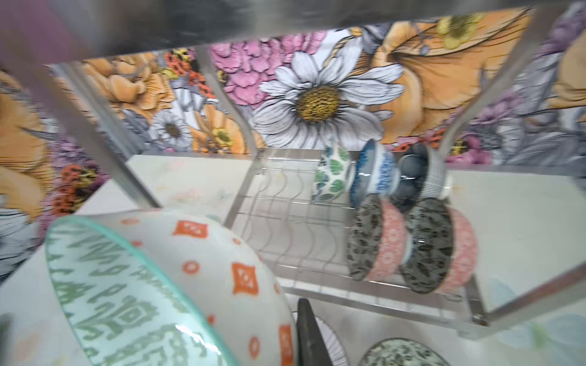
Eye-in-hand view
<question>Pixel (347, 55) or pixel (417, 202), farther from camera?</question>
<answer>pixel (347, 55)</answer>
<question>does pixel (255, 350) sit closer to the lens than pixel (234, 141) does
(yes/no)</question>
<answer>yes</answer>
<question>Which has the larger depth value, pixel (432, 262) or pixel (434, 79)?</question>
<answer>pixel (434, 79)</answer>
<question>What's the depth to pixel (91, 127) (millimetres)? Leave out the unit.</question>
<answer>161</answer>
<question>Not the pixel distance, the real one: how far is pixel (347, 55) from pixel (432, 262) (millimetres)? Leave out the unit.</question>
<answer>358</answer>
